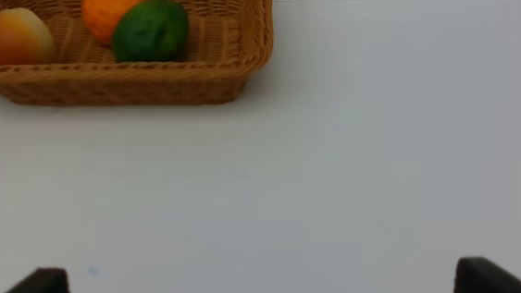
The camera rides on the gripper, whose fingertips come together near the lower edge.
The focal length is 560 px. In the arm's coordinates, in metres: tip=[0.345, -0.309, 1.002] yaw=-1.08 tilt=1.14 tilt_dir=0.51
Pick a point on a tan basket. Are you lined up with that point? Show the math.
Tan basket: at (132, 86)
Going straight down, the gripper lands: below the picture
Offset right in the picture: about -0.103 m
Offset up in the picture: about 0.335 m
Picture right, in the arm's axes = (cos(yaw), sin(yaw)) = (cos(-1.08), sin(-1.08)) = (0.471, -0.882)
Picture up, in the arm's axes = (-sin(yaw), cos(yaw)) = (0.882, 0.471)
Move = offset right * picture right + offset up * picture up = -0.103 * (0.471, -0.882) + 0.335 * (0.882, 0.471) = (0.247, 0.249) m
Goal = tip + move = (0.345, -0.309) + (0.247, 0.249) = (0.592, -0.060) m
Distance to move = sqrt(0.247^2 + 0.249^2) = 0.351 m
Lined up (within 0.02 m)? 0.351 >= 0.02, so no
